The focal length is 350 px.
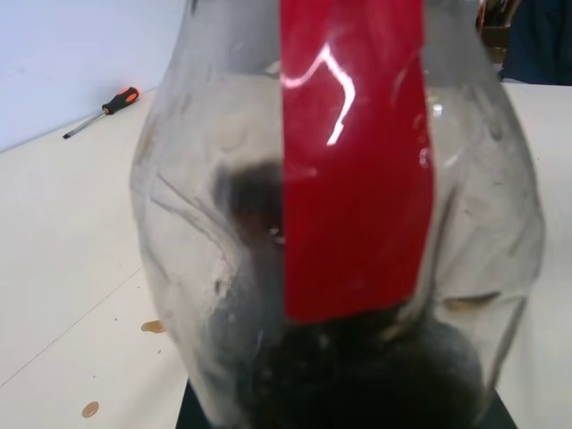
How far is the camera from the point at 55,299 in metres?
0.28

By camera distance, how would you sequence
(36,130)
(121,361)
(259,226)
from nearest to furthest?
(259,226), (121,361), (36,130)

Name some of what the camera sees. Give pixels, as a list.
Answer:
- bottle [340, 224]

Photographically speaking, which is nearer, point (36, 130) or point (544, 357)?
point (544, 357)

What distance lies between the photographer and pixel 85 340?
0.820 ft

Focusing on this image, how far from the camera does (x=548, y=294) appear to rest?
9.75 inches

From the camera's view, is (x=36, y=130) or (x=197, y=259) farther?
(x=36, y=130)

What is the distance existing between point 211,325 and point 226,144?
0.11 meters

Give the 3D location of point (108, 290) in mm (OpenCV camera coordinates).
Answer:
(-147, 64, 288)

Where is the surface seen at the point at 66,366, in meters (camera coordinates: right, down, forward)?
(-0.148, 0.103, 0.234)

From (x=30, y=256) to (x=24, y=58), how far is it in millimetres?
422

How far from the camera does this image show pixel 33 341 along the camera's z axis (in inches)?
9.97

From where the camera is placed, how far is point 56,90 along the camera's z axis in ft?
2.05

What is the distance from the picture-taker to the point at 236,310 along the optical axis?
0.540 ft

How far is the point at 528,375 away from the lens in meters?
0.20

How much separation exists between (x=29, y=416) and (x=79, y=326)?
0.207ft

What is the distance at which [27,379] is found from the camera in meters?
0.23

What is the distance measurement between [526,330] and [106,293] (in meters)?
0.31
